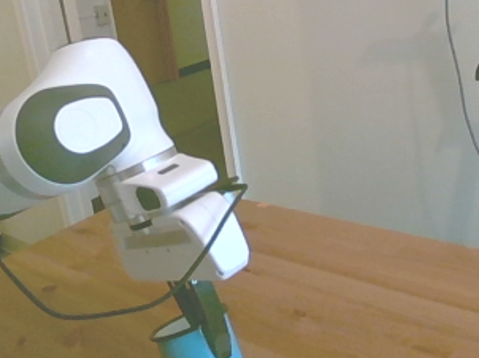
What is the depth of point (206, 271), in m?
0.581
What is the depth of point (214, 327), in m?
0.637
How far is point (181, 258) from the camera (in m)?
0.607
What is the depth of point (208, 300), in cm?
63.3
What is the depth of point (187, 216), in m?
0.558
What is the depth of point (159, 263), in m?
0.645
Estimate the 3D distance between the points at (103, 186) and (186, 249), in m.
0.102
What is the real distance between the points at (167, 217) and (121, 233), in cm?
13.1
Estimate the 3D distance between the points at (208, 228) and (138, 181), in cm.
8.3
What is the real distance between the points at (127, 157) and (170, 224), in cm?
7.5
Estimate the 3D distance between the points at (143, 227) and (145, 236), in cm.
4.0
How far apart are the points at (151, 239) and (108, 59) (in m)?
0.190
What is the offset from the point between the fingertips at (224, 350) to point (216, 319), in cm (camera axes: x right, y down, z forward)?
-0.7, -3.7, -1.4
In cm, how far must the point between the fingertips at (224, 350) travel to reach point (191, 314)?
5.1
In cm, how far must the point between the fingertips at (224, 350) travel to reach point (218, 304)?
5.3
